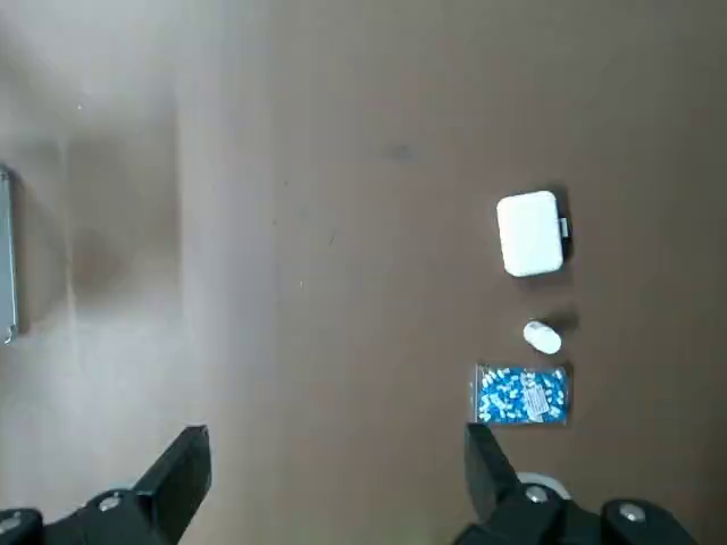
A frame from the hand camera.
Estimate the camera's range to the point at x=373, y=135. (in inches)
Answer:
around 23.7 inches
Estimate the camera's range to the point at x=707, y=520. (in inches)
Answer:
around 26.3 inches
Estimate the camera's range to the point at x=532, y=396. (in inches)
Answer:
around 24.9 inches
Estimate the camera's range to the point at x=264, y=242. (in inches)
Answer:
around 24.3 inches
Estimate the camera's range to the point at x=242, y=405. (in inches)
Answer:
around 25.4 inches
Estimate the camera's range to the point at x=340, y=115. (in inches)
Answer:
around 23.5 inches
